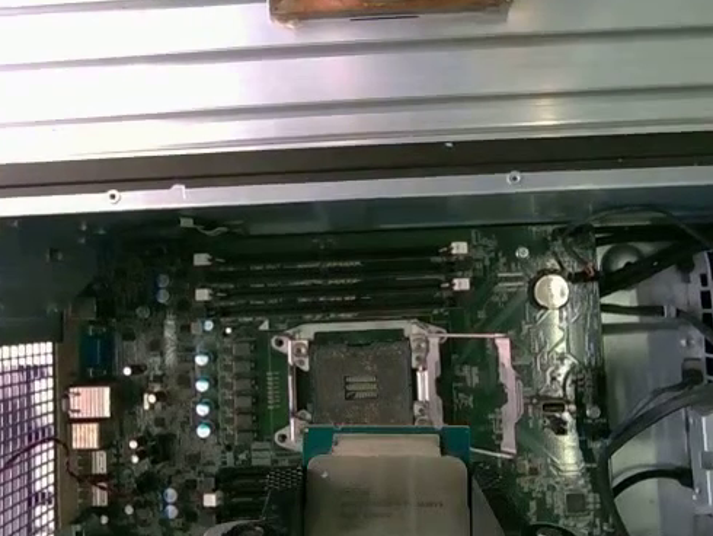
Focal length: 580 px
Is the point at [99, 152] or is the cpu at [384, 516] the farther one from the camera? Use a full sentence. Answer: Comparing the cpu at [384, 516] and the point at [99, 152], the more distant object is the point at [99, 152].
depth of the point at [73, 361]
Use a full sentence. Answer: The depth of the point at [73, 361] is 32.2 centimetres.
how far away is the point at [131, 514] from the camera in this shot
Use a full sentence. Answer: The distance between the lens and the point at [131, 514] is 33.3 centimetres.
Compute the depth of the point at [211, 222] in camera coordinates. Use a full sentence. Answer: The distance from the camera to the point at [211, 222] is 31.8 centimetres.
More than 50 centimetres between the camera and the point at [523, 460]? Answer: No
